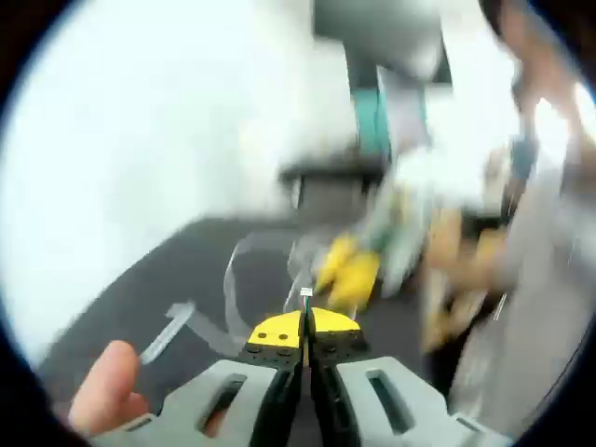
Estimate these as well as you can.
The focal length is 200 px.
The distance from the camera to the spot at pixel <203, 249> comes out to 51 cm.
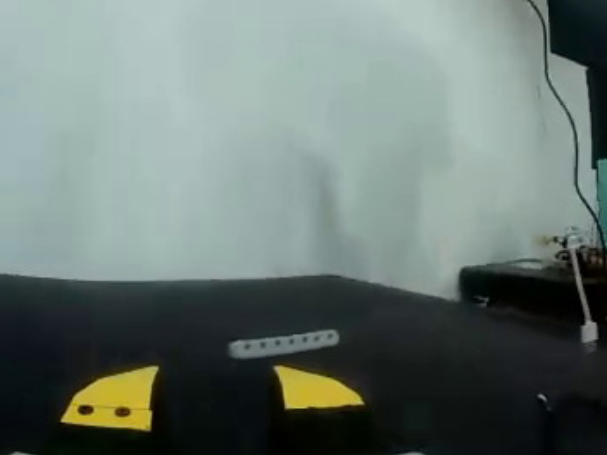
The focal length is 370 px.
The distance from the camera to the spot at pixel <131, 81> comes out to 52 cm.
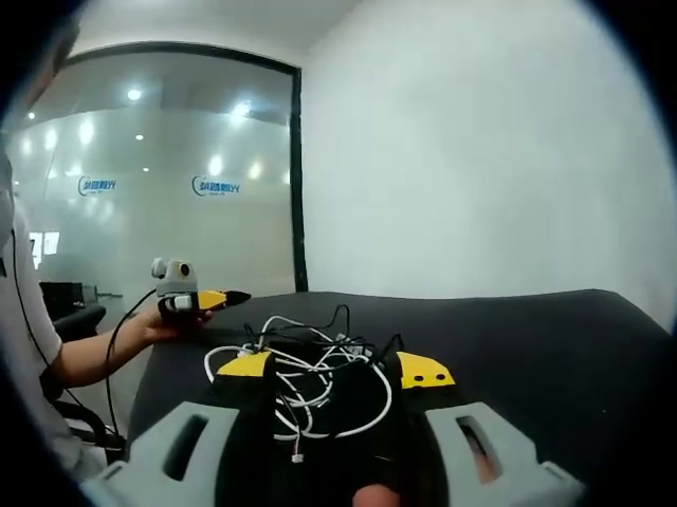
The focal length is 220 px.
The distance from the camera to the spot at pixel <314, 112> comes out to 107 cm.
